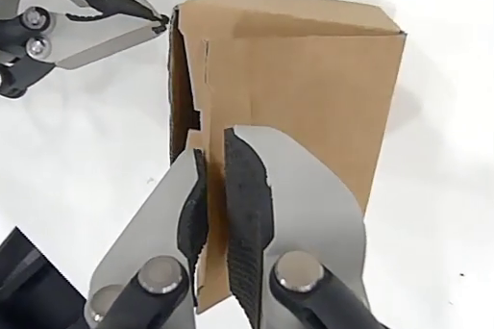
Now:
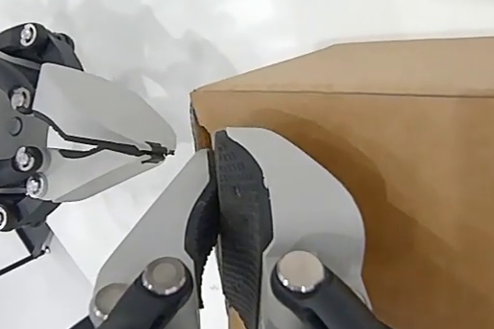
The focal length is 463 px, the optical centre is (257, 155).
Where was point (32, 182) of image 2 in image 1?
[34, 43]
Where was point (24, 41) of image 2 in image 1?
out of view
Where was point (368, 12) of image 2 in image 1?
out of view
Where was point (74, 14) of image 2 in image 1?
out of view
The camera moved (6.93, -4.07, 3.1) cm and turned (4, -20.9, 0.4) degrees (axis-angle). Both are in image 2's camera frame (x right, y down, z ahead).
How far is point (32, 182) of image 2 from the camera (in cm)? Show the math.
Match in image 1: (34, 43)
Lens distortion: small
Without the rotation = (34, 43) rotated by (-4, 20.9, -0.4) degrees = (219, 87)
Disparity in x = 219 - 32 = 187 px
Pixels from centre = 219 - 257 = -38 px
Depth = (focal length × move right - pixels from centre × move ahead) / disparity = (463 × 6.93 - (-38) × 3.1) / 187 = (3208.59 - (-117.8)) / 187 = 3326.39 / 187 = 17.8 cm
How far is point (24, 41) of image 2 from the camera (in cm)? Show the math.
Match in image 1: out of view, so can't triangulate
Depth by eye ≈ 18.2 cm
